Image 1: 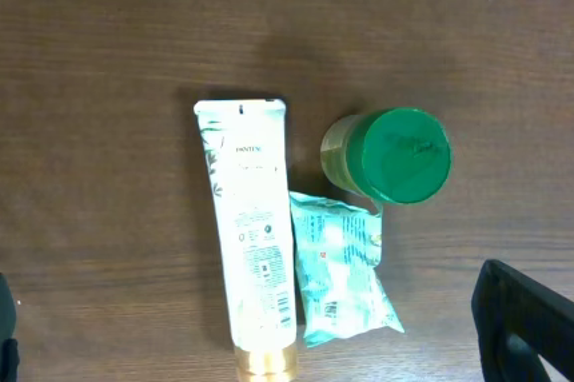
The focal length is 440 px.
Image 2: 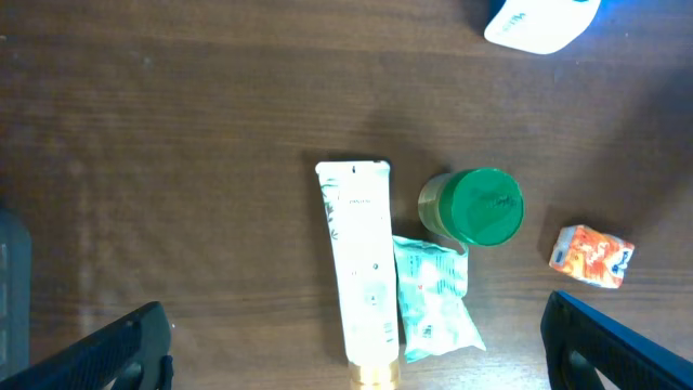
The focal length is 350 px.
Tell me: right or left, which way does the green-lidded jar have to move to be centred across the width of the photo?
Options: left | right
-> left
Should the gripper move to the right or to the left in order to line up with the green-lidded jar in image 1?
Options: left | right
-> right
